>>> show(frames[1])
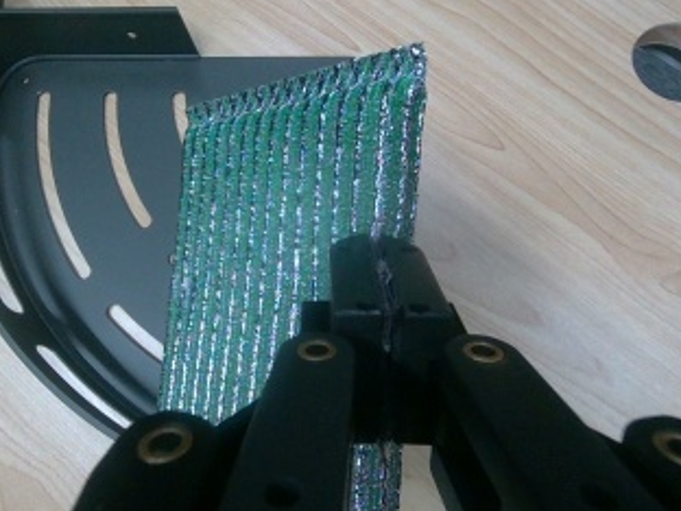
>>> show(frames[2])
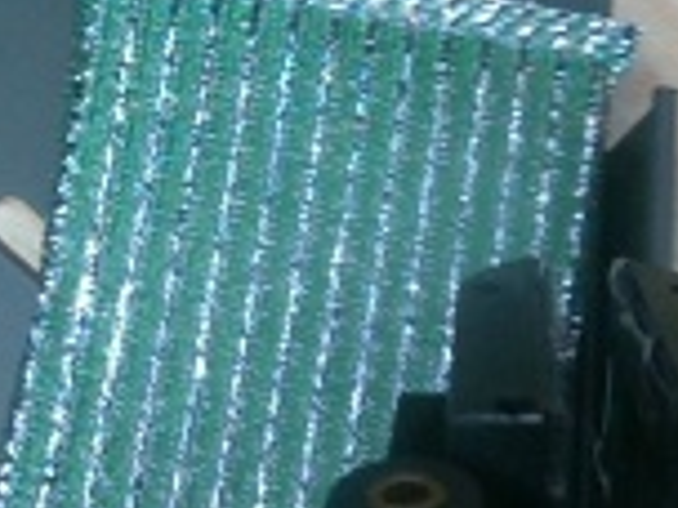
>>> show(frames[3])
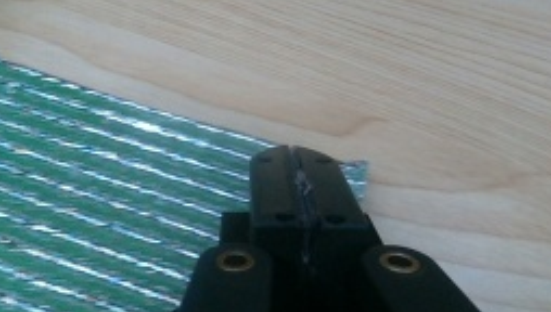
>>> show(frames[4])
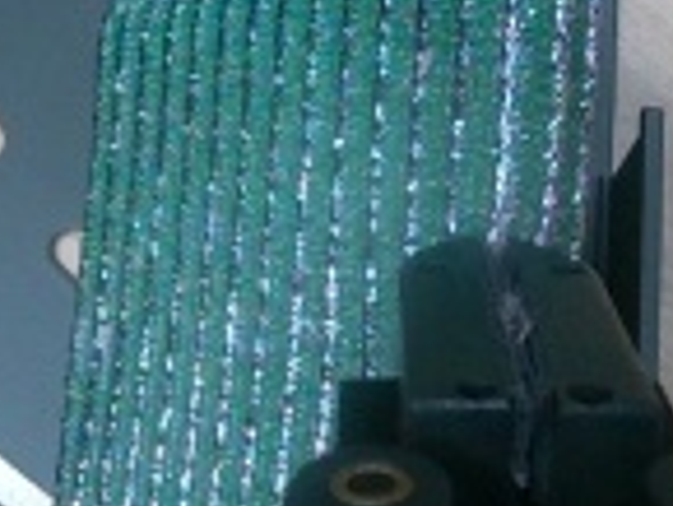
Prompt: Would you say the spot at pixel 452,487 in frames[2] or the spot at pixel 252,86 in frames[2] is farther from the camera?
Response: The spot at pixel 252,86 in frames[2], by depth.

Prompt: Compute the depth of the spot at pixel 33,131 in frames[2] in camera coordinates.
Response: The depth is 17.3 centimetres.

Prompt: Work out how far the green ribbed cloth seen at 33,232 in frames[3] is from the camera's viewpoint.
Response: It's 12.6 centimetres away.

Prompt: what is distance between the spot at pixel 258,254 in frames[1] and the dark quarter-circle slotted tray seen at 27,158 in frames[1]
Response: 19.7 centimetres

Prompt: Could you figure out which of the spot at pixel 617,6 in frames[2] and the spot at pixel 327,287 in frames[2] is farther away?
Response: My answer is the spot at pixel 617,6 in frames[2].

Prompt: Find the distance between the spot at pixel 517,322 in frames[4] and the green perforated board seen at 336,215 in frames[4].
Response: approx 4.6 centimetres

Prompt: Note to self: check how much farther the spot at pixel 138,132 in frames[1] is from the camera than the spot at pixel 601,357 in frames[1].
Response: 3.5 centimetres.

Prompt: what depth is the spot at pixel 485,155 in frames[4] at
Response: Around 12.0 centimetres.

